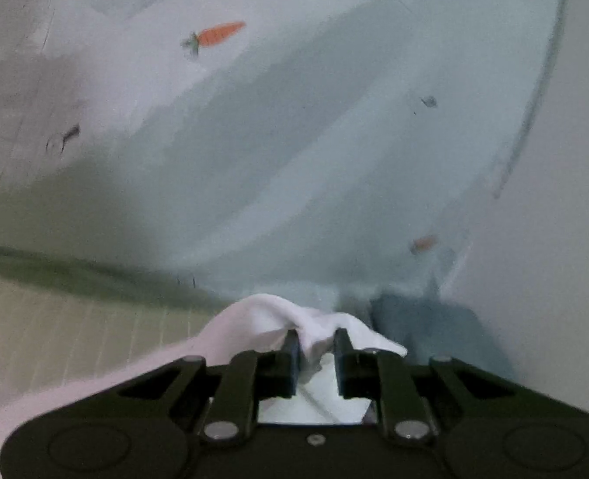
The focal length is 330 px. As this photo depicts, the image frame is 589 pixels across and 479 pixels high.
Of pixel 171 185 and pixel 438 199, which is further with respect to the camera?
pixel 438 199

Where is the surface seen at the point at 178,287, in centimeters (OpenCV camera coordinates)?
(-17.2, 6.8, 45.5)

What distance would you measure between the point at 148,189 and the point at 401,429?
0.415 meters

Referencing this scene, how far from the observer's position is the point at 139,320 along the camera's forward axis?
36.6 cm

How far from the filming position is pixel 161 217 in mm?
418

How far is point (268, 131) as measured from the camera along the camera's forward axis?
0.395m

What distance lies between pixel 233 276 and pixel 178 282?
3.34 inches

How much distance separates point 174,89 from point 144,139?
0.072 meters

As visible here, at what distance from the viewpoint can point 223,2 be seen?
0.298m

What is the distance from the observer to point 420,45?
1.228 feet

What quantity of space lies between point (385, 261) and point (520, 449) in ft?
1.779

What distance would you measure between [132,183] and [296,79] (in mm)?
245

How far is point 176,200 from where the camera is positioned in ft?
1.349

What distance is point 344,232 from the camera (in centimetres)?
51.4

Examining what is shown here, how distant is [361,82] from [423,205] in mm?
241

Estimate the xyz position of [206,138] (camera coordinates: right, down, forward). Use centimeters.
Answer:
(-10.8, -12.3, 37.7)

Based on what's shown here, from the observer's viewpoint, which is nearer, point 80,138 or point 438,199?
point 80,138

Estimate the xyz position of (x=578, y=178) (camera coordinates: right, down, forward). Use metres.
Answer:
(0.440, -0.103, 0.359)

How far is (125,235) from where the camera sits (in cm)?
41.6

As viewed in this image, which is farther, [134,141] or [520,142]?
[520,142]

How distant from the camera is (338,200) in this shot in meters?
0.479
